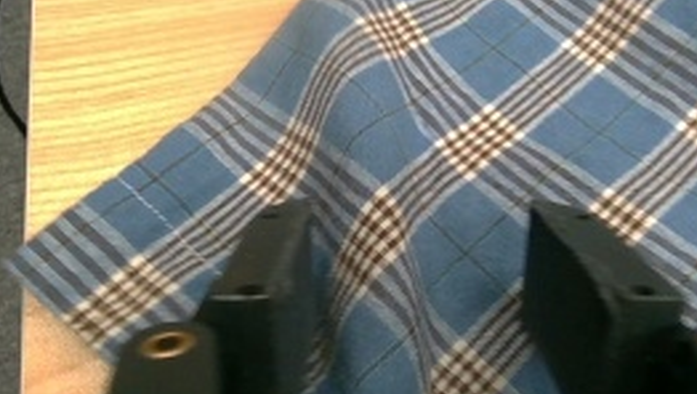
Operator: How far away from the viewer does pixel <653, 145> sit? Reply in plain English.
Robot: Pixel <653, 145> sits about 12.7 centimetres away.
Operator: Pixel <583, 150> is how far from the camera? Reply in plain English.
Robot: It's about 12.7 centimetres away.
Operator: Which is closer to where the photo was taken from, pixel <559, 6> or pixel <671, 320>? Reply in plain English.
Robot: Pixel <671, 320>, by the look of it.
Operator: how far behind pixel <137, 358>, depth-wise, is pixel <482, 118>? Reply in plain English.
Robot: Around 7.1 centimetres deeper.
